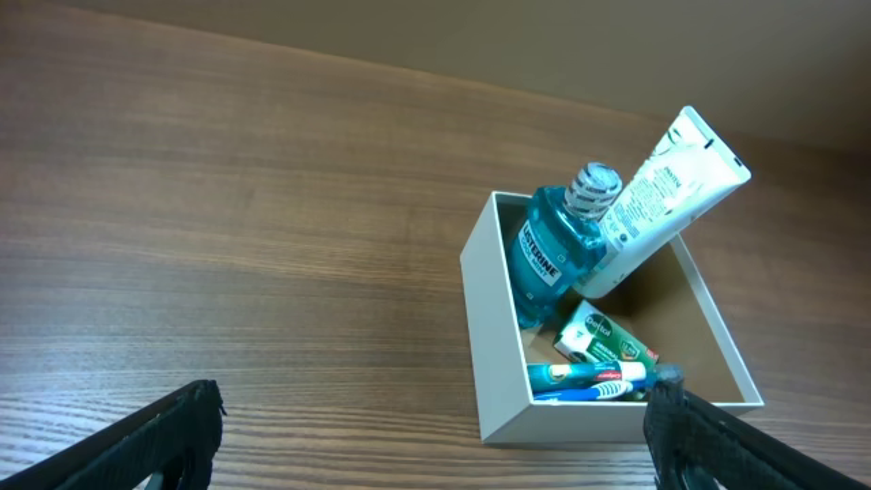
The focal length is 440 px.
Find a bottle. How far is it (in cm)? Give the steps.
Pixel: (558, 249)
Opposite edges: (521, 227), (598, 262)
Size in pixels = √((598 - 521)² + (262 - 227)²) = 85 px
Actual size ≈ 7.3 cm
Distance from the camera = focal length · actual size / size in pixels = 440 · 7.3 / 85 = 37.8 cm
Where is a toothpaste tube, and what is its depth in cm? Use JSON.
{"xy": [690, 174], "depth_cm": 32.6}
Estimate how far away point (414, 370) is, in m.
0.379
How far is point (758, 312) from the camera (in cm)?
52.3
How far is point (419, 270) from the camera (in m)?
0.443
